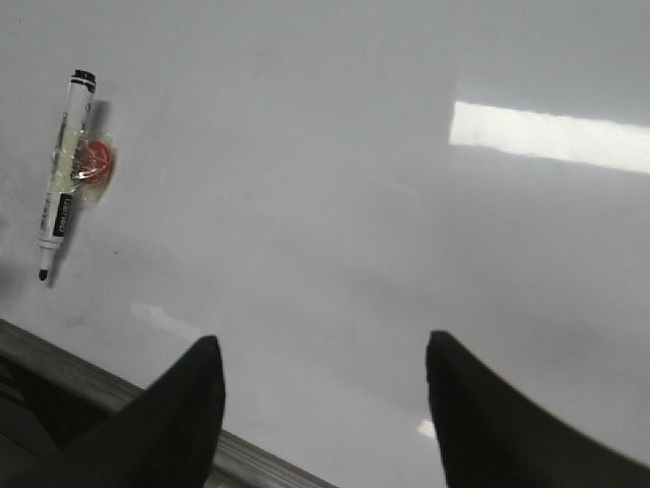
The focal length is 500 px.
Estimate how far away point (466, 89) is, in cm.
28.8
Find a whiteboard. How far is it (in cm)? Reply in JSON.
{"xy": [295, 212], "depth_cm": 30.5}
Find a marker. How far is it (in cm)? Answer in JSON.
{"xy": [57, 210], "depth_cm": 33.7}
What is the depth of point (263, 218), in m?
0.310
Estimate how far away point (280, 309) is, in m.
0.295
